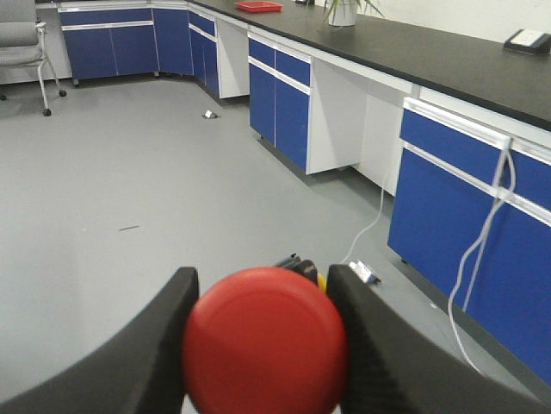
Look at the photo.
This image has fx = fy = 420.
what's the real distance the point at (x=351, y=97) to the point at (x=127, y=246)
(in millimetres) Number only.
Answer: 1281
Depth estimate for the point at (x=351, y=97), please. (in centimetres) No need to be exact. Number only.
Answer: 214
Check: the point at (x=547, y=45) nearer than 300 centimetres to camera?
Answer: yep
